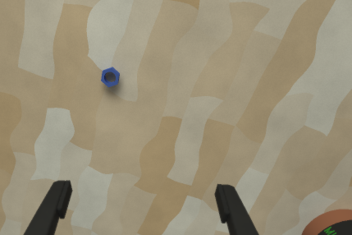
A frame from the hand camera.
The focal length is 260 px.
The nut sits 11.9 cm from the gripper's fingertips.
